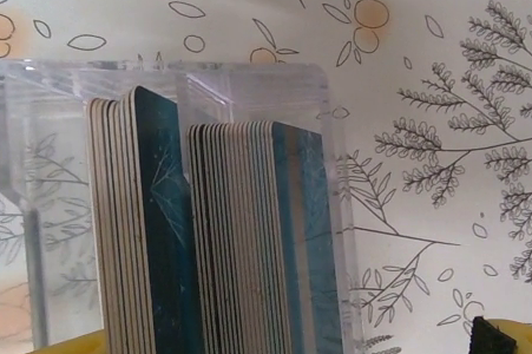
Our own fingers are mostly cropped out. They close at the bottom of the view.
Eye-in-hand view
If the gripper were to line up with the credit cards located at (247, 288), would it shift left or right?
left
